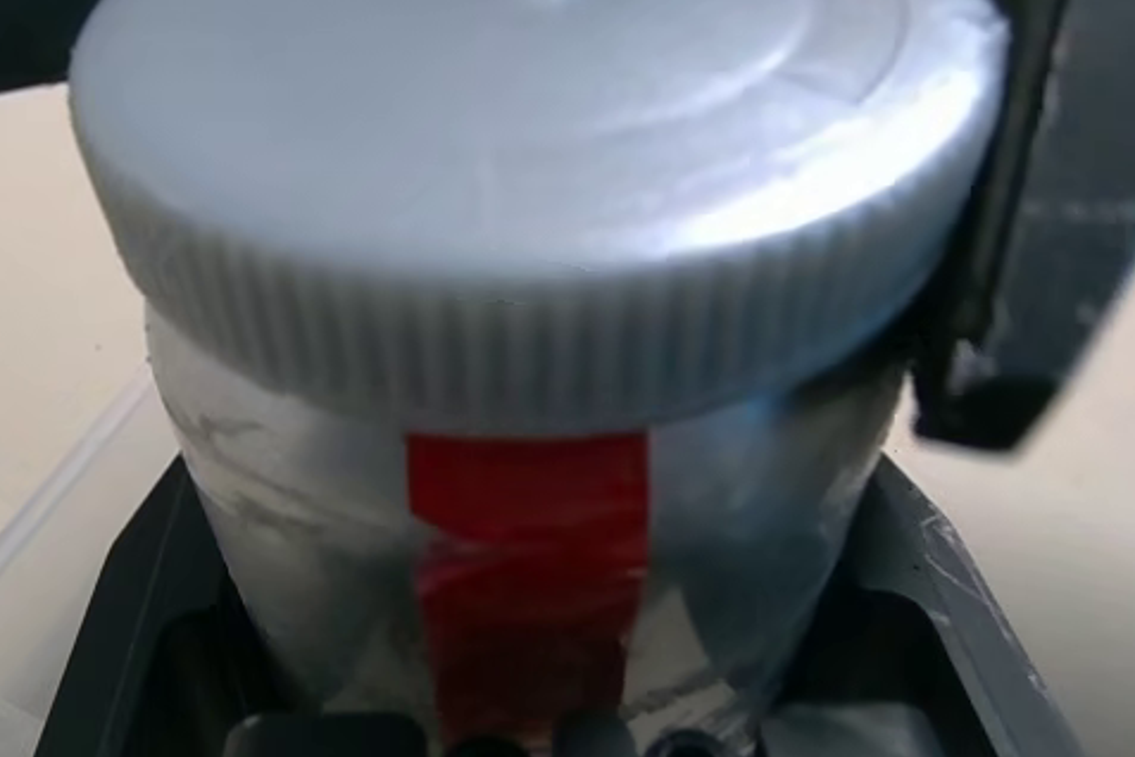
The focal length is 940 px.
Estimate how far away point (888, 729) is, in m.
0.062
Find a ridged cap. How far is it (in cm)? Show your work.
Location: (503, 136)
Edges: (79, 138), (983, 138)
Size in pixels = 983 - 79 = 904 px
True size ≈ 5.3 cm
Depth = focal length * true size / size in pixels = 940 * 5.3 / 904 = 5.5 cm
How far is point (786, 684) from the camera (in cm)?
8.8
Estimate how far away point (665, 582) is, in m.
0.065
